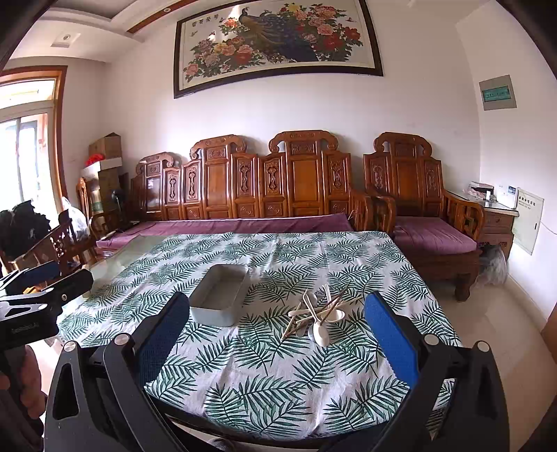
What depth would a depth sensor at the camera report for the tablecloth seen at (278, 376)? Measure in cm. 33
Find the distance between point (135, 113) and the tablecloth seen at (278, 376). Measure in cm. 248
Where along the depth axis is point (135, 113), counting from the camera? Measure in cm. 161
